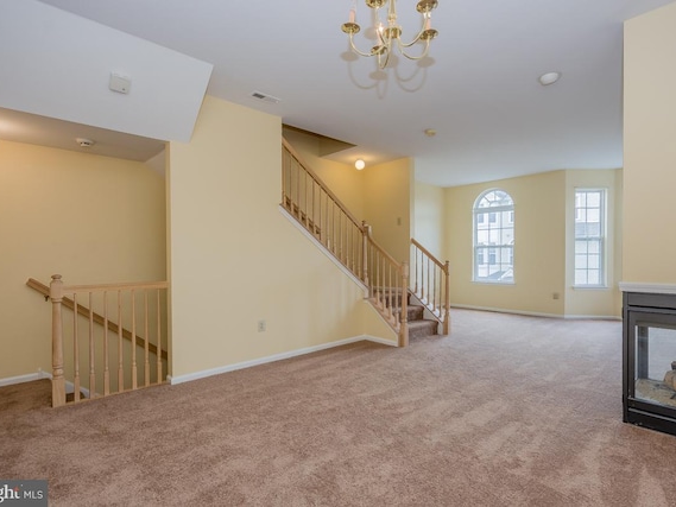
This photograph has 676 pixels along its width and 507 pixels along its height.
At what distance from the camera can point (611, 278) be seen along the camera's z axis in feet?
21.0

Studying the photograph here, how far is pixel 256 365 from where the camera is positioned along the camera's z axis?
12.6 feet

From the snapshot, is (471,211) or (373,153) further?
(471,211)

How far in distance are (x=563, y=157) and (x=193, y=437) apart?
6390mm

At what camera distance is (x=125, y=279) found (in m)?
4.17

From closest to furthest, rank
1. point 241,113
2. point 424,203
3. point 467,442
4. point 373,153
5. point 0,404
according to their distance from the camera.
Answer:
1. point 467,442
2. point 0,404
3. point 241,113
4. point 373,153
5. point 424,203

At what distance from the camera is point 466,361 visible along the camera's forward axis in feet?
12.7

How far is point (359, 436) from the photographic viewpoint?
2.28 m

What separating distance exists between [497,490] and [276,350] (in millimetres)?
2769

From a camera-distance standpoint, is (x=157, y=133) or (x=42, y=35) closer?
(x=42, y=35)

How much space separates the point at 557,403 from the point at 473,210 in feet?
18.4

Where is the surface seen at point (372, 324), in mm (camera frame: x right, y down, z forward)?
(481, 983, 4865)

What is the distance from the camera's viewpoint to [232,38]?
262 centimetres

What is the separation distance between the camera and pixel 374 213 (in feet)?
20.9

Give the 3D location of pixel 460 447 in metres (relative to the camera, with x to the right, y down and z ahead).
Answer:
(0.74, 1.18, 2.13)

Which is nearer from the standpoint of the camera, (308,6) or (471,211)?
(308,6)

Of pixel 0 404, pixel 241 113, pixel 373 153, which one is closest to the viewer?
pixel 0 404

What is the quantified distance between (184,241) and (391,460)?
2.60 m

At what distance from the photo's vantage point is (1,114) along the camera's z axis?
2.75 metres

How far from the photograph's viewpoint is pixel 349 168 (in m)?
6.41

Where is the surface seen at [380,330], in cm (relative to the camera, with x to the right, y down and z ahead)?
(58, 104, 477)

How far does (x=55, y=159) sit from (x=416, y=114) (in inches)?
152

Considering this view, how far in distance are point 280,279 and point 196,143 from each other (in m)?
1.68
